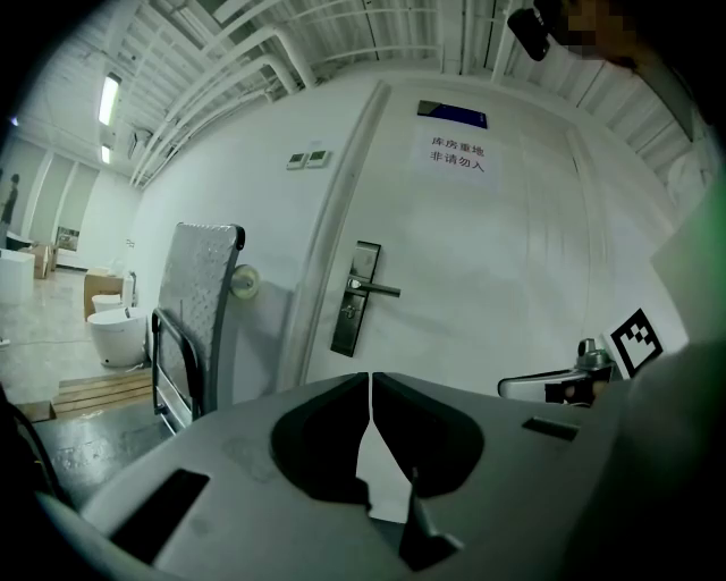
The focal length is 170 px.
Any idea how far the spot at pixel (228,244) is from the printed notice at (456,153), in inches? Format: JSON Answer: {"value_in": 29.6}
Please compare the spot at pixel (277,311) and the spot at pixel (491,283) and say which is nearer to the camera. Format: JSON Answer: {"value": "spot at pixel (491,283)"}
More than 8 inches between the camera and the printed notice at (456,153)? Format: JSON Answer: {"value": true}
Please tell me whether the spot at pixel (364,236) or the spot at pixel (233,386) is farther from the camera. Format: JSON Answer: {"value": "spot at pixel (233,386)"}
Tell me the distance from the viewpoint to the spot at pixel (222,236). Use inches. Format: JSON Answer: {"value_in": 16.3}
